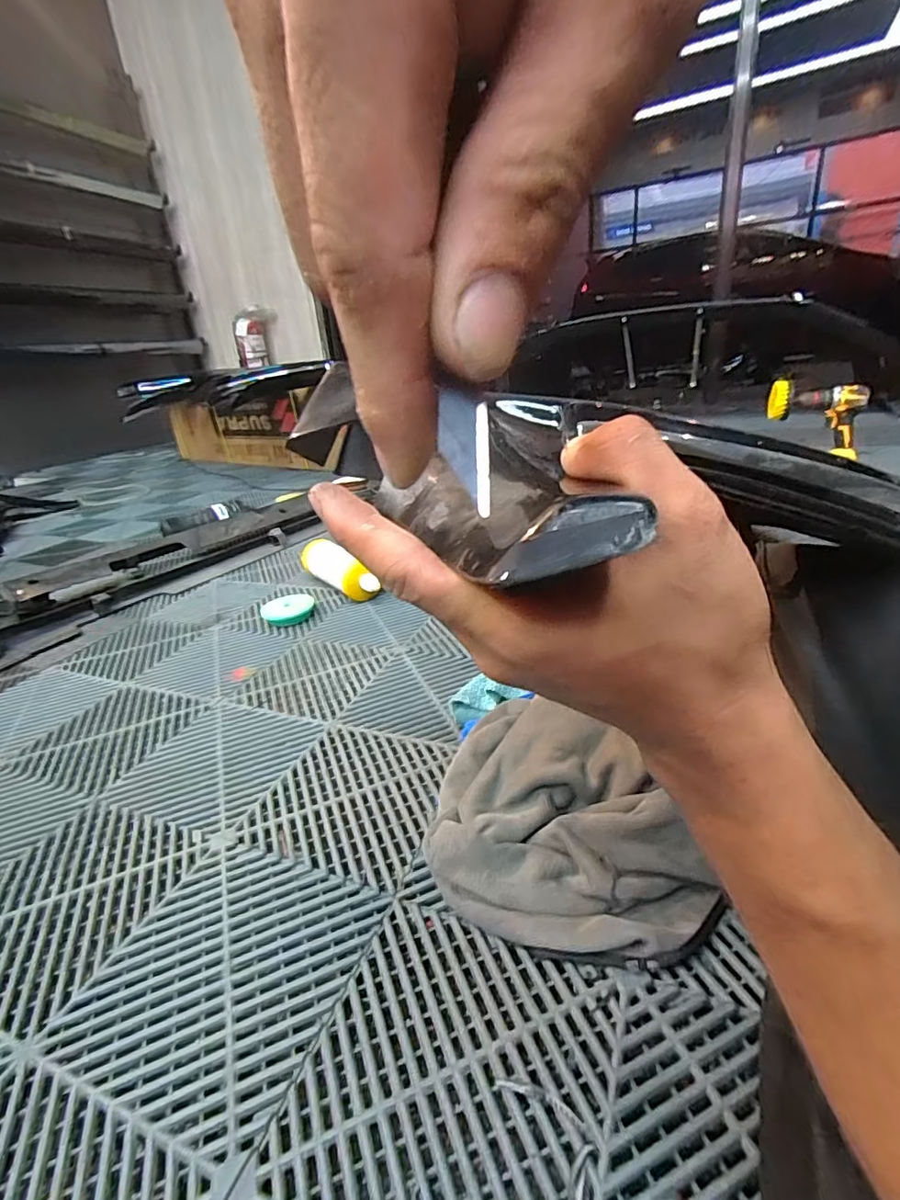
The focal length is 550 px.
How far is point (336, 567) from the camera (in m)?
1.086
